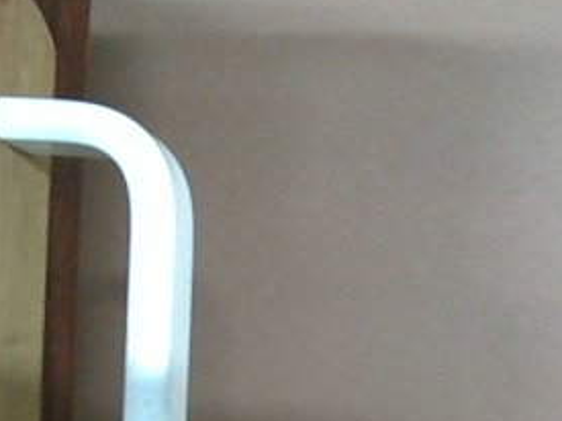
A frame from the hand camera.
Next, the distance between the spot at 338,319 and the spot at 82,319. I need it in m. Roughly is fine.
0.09 m

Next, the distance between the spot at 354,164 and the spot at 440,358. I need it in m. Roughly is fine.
0.08 m

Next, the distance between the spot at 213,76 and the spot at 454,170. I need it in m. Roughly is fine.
0.09 m

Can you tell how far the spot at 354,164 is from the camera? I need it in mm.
289 mm

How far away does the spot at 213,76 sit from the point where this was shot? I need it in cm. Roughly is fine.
31 cm

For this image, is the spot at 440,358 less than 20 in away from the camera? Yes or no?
Yes

